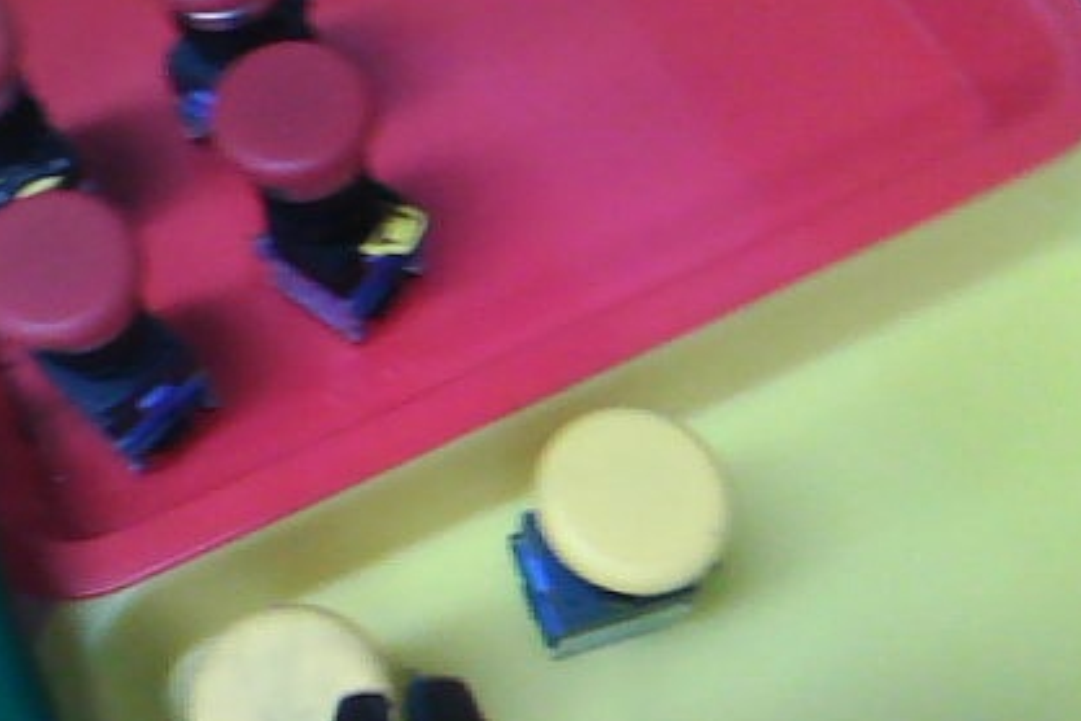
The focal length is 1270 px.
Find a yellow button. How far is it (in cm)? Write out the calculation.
Pixel: (628, 488)
Endpoints: (537, 501), (727, 501)
Apparent size = 727 − 537 = 190 px
Physical size ≈ 3.7 cm
Distance from the camera = focal length × physical size ÷ apparent size = 1270 × 3.7 ÷ 190 = 24.7 cm
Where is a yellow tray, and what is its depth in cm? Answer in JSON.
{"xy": [947, 678], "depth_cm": 30.9}
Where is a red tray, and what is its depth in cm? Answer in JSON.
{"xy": [675, 79], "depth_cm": 37.7}
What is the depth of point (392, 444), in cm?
30.5
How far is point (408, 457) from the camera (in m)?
0.304
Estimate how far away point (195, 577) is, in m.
0.301
